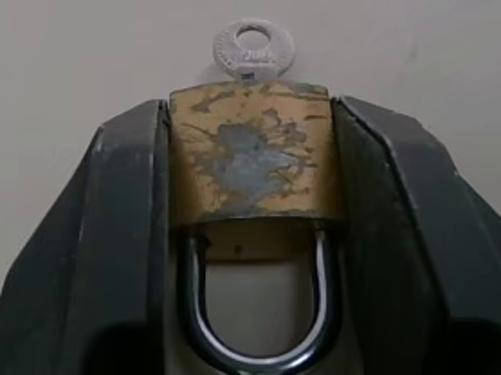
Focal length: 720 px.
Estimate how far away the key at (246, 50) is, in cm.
11.6
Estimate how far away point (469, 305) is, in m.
0.060
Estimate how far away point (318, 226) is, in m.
0.087
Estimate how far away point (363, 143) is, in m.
0.082
